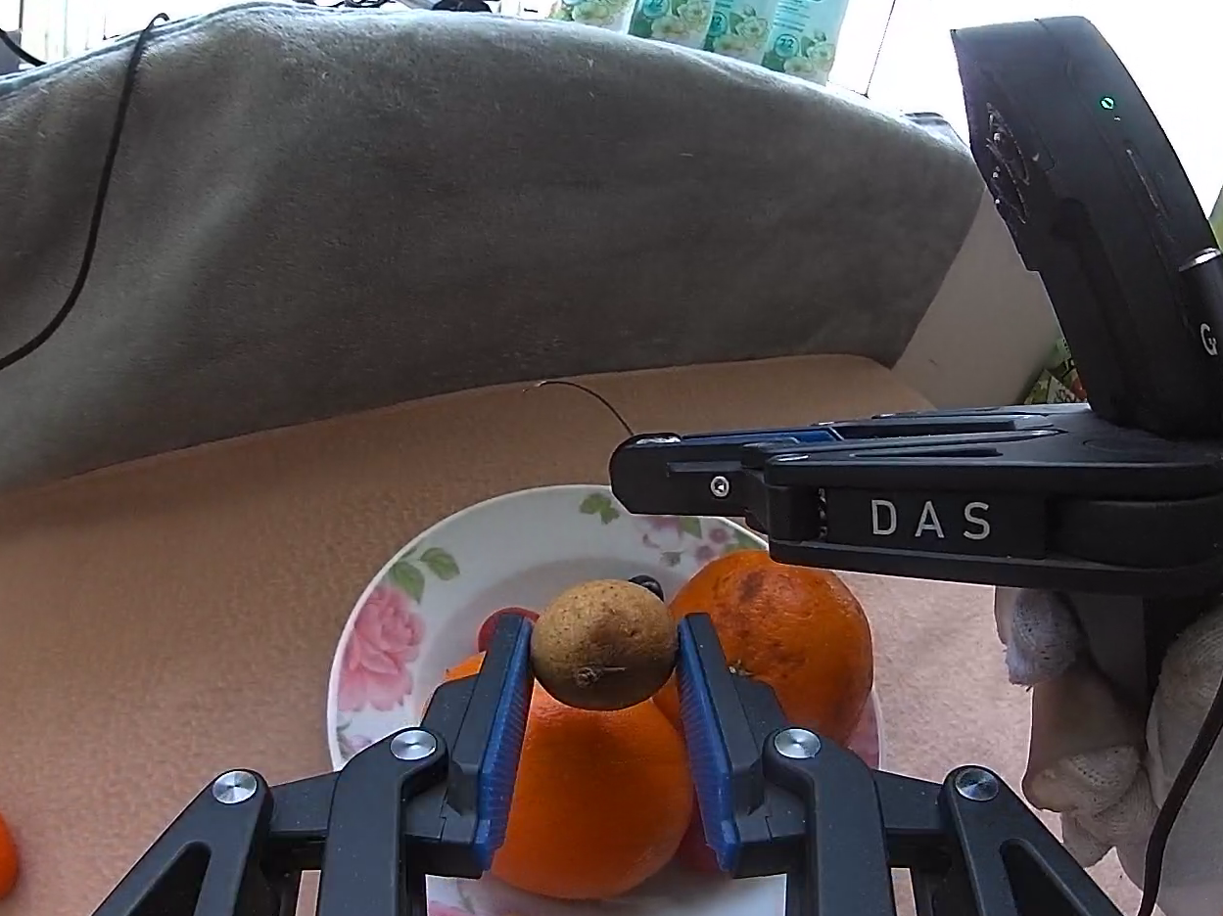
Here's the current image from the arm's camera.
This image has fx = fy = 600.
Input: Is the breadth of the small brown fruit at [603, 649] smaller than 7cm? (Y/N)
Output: Y.
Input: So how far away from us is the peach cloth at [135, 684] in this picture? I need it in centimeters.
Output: Approximately 16cm.
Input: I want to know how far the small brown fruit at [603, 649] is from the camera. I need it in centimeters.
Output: Approximately 10cm.
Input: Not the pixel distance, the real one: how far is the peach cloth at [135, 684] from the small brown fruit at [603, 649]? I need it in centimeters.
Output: Approximately 19cm.
